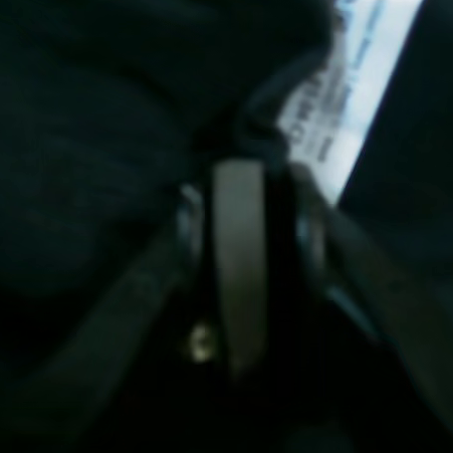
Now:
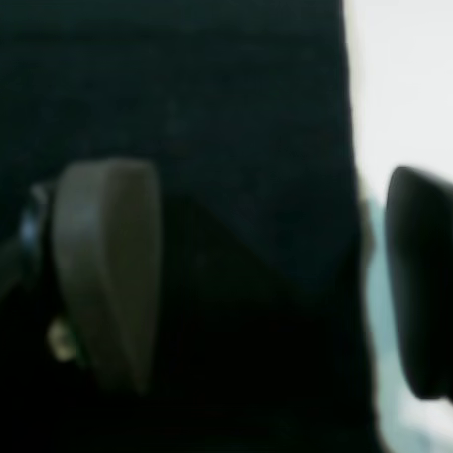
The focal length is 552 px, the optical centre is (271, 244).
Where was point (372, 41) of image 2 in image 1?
out of view
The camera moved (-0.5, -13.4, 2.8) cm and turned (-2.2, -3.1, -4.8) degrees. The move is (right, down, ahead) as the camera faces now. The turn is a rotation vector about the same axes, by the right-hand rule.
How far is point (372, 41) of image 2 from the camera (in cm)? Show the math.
In image 1: out of view, so can't triangulate
Estimated depth ≈ 12.4 cm
